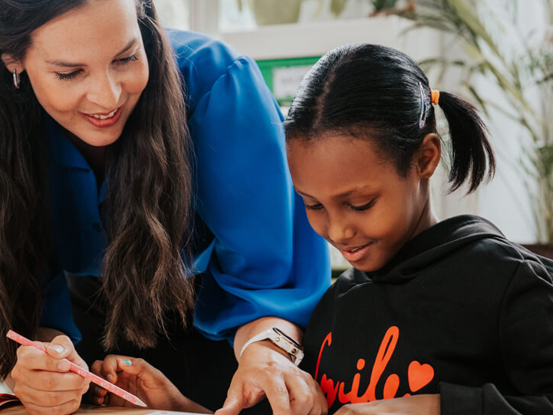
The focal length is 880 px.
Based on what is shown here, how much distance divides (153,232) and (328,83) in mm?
316

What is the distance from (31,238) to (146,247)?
0.19 metres

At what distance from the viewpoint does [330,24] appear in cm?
234

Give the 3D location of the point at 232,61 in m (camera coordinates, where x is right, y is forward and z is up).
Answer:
(-0.06, 1.27, 0.21)

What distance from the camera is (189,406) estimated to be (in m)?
1.21

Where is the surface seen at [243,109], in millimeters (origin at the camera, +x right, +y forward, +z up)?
(-46, 1233, 137)

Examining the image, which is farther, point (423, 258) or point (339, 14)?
point (339, 14)

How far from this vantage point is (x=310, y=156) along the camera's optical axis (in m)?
1.10

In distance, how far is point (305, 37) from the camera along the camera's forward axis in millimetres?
2365

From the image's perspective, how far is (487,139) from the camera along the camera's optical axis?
119 centimetres

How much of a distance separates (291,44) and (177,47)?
1.08 meters

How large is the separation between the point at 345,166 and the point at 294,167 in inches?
3.2

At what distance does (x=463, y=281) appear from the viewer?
3.33ft

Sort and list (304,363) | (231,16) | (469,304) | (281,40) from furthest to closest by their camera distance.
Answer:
1. (231,16)
2. (281,40)
3. (304,363)
4. (469,304)

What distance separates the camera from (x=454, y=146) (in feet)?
3.94

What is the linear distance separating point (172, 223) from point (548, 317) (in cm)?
55

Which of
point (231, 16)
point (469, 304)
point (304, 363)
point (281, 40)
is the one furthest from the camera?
point (231, 16)

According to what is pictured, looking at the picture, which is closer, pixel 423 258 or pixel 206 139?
pixel 423 258

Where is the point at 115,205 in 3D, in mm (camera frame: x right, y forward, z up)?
(-234, 1270, 2)

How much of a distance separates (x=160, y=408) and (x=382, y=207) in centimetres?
41

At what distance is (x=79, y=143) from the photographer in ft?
4.38

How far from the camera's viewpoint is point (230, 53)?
1297 millimetres

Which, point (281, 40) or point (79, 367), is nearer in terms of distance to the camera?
point (79, 367)
